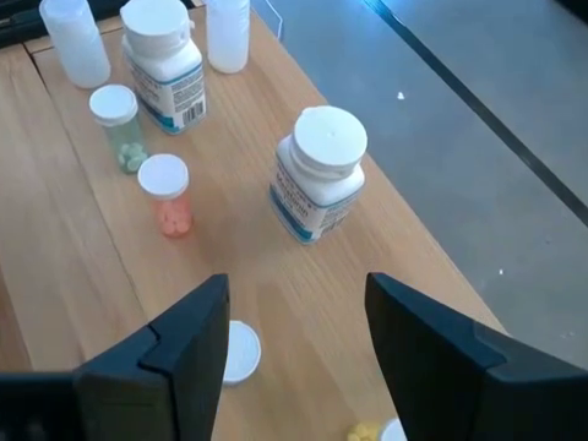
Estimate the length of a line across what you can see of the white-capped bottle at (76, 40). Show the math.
True size ≈ 3.5 cm
Edges: (54, 49), (98, 32)
Size in the image = √((98 - 54)² + (49 - 32)²) = 47 px
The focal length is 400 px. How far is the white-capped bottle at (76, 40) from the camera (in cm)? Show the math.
Depth = focal length · true size / size in the image = 400 · 3.5 / 47 = 29.8 cm
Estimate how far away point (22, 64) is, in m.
0.51
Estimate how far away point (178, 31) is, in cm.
23.6
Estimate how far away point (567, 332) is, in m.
1.29
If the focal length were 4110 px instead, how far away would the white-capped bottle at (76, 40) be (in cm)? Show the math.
Depth = focal length · true size / size in the image = 4110 · 3.5 / 47 = 306.1 cm
